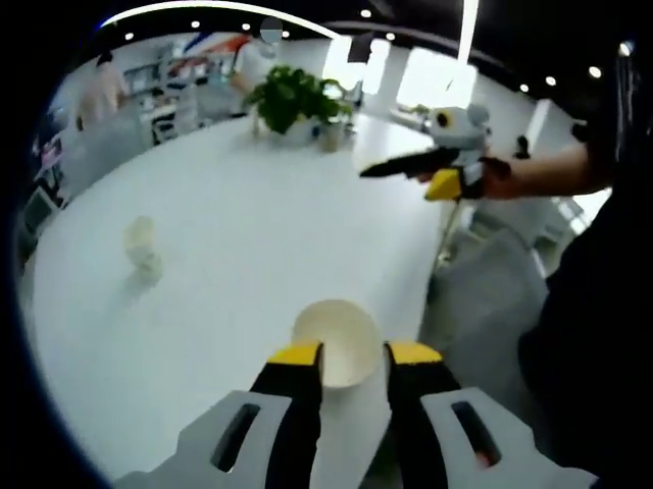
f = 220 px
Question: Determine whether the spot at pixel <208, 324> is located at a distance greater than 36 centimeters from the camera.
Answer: Nope.

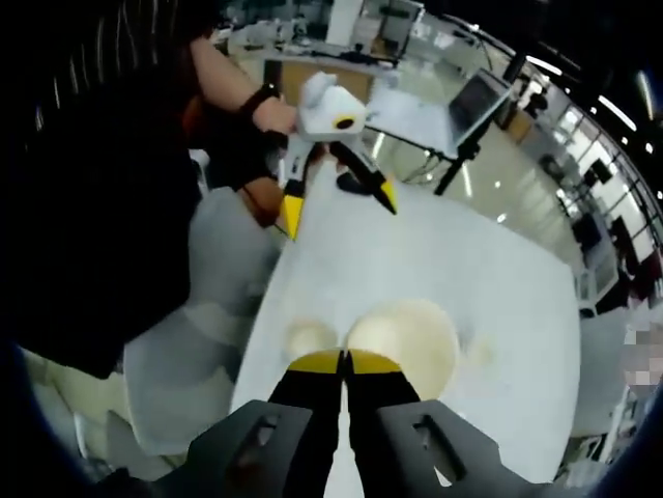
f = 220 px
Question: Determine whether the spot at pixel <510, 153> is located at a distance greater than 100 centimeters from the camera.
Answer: Yep.

